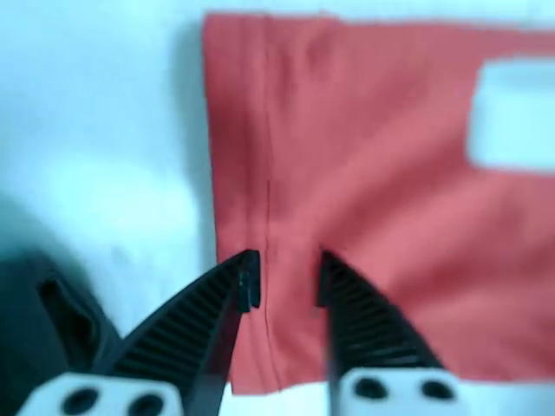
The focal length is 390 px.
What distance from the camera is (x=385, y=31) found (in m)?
0.12

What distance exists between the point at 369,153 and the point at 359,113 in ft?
0.05

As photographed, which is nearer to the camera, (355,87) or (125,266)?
(355,87)

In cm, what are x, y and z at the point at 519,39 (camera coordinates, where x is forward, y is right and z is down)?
(12.4, 7.7, -5.3)

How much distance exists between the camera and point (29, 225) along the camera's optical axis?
0.492 ft

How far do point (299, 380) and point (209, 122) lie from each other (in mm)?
114

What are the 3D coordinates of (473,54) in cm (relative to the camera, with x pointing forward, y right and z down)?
(12.6, 6.3, -4.9)

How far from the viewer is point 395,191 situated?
140 mm

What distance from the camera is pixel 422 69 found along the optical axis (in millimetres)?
127

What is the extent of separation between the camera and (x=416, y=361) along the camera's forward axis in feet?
0.27

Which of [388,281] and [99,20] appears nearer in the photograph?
[99,20]

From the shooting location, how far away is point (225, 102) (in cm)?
12.6

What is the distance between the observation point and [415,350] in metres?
0.09

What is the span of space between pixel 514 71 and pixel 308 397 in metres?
0.16

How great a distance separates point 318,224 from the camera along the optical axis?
0.14 m

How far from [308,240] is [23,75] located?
0.11 m

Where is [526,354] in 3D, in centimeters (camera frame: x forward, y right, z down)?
(17.3, 11.0, 6.5)

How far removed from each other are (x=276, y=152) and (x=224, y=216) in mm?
29

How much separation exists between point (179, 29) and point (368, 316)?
10.1cm

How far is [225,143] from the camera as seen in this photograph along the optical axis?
131 mm
